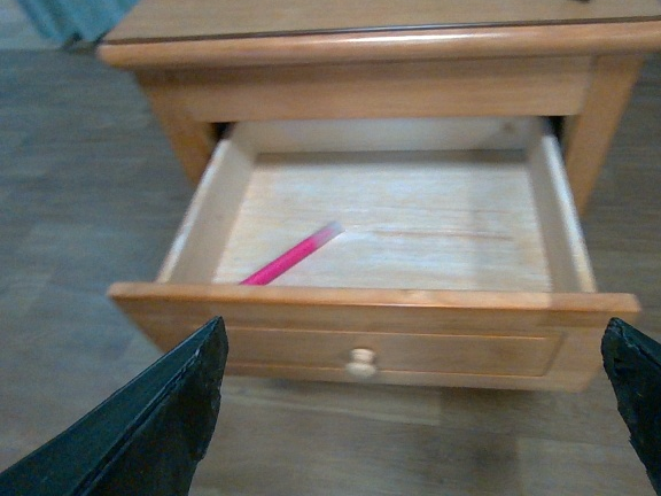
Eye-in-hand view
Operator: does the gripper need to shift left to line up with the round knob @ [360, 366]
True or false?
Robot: True.
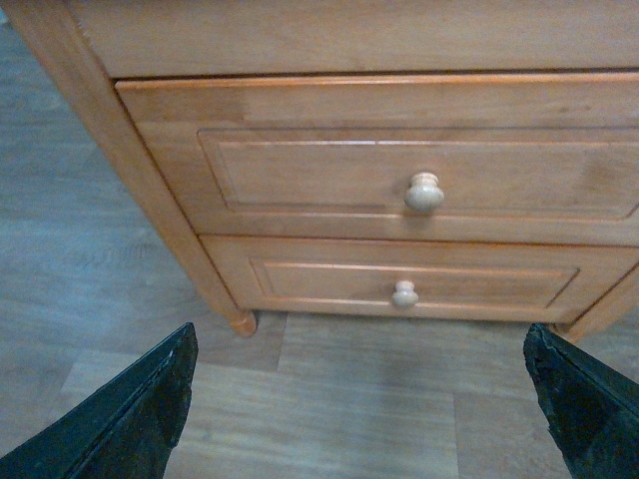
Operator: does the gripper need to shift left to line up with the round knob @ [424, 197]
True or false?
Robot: False.
